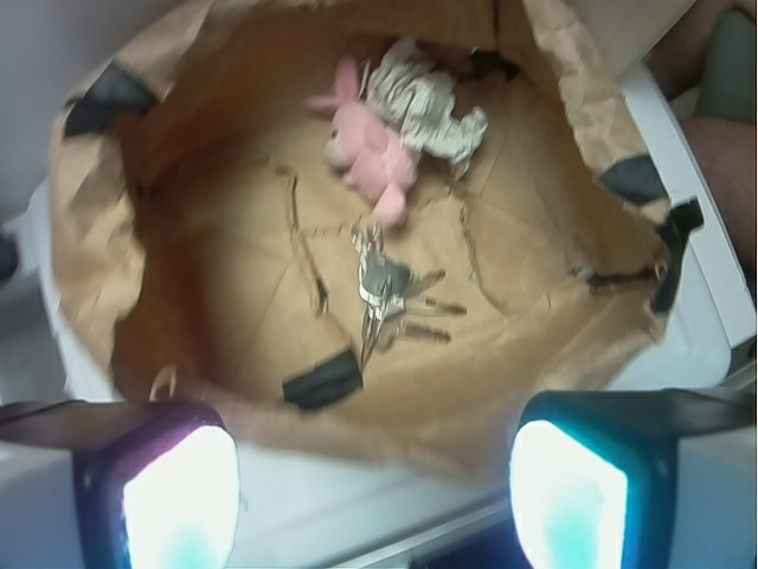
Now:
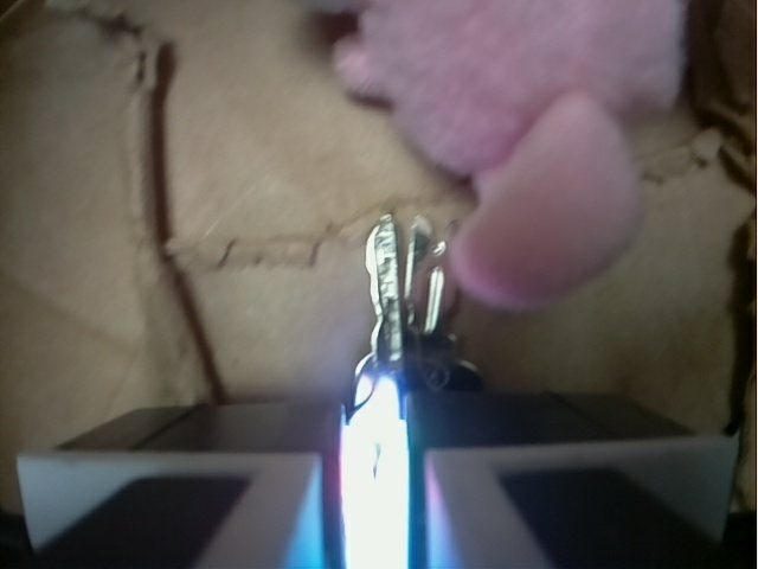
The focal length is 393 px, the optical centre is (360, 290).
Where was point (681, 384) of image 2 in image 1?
[451, 258]
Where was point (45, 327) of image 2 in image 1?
[258, 257]
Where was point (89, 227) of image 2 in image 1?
[273, 226]
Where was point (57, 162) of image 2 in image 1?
[262, 208]
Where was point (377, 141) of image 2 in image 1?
[355, 199]
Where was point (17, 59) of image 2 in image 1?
[244, 177]
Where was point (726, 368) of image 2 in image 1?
[466, 252]
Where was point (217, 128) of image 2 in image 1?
[310, 198]
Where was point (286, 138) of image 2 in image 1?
[330, 199]
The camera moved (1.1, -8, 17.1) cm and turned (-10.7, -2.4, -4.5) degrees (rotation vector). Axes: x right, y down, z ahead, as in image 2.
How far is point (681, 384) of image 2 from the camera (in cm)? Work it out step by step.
Same point in image 1: (451, 258)
Lens distortion: too large to triangulate
Depth ~ 7.0 cm
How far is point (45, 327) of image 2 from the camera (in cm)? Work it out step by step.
Same point in image 1: (258, 257)
Lens distortion: too large to triangulate
Depth ~ 7.3 cm
